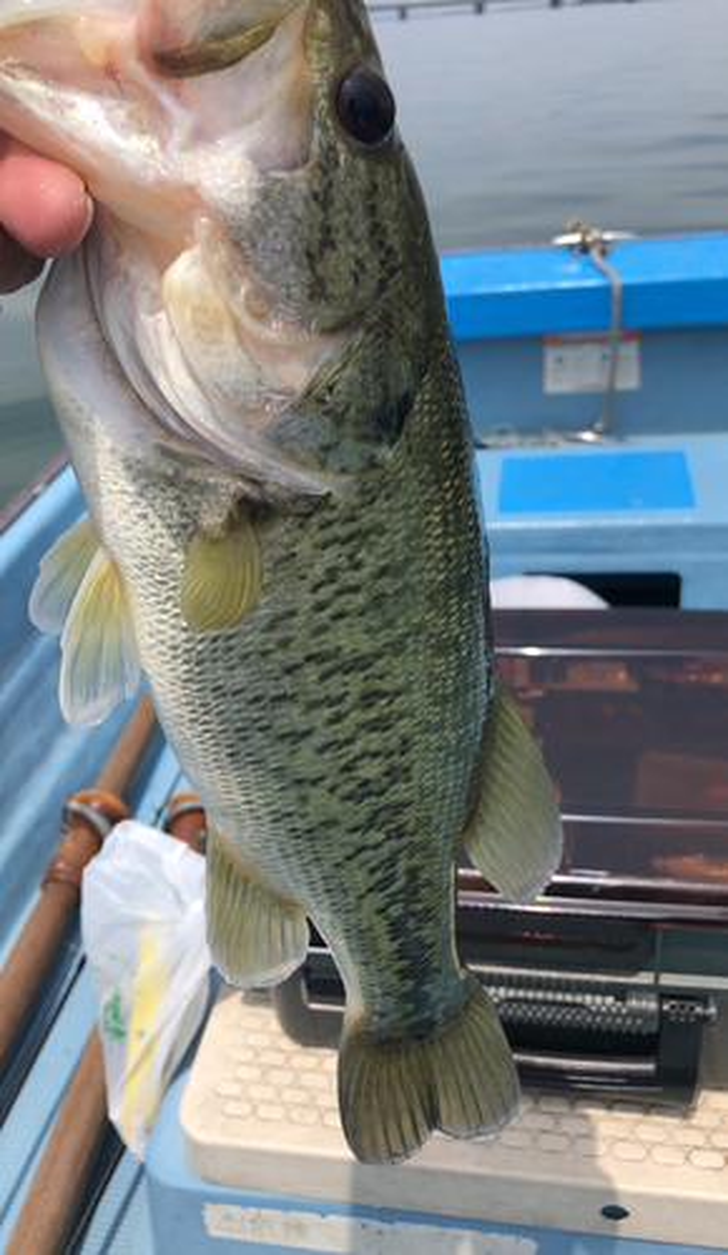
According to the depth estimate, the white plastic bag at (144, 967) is 67.9 cm from the camera.
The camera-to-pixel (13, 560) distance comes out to 92.8 cm.
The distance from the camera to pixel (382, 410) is 36.9 cm.
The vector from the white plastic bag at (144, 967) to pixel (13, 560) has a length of 35.9 cm.
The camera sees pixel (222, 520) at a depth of 37.5 cm.
